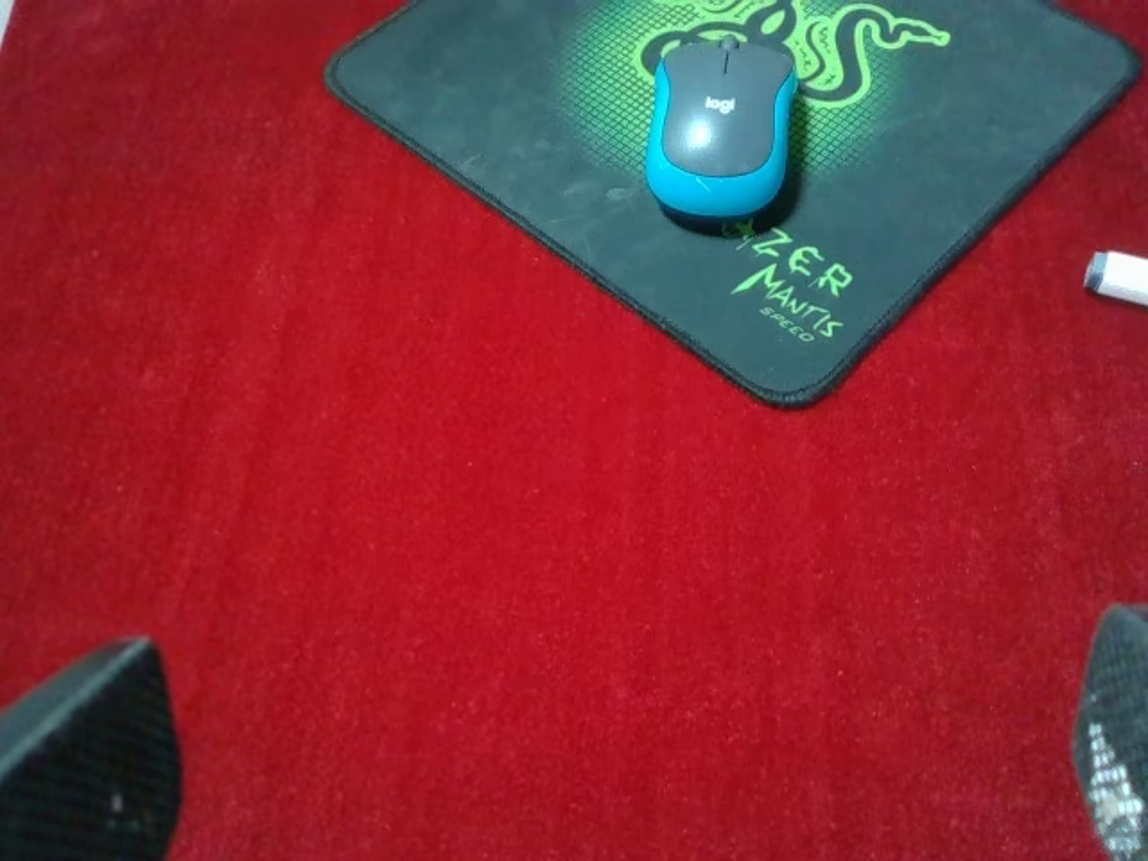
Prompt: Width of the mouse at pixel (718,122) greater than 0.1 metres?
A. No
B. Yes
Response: A.

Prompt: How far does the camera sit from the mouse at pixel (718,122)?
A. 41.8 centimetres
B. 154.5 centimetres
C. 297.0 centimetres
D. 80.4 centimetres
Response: A.

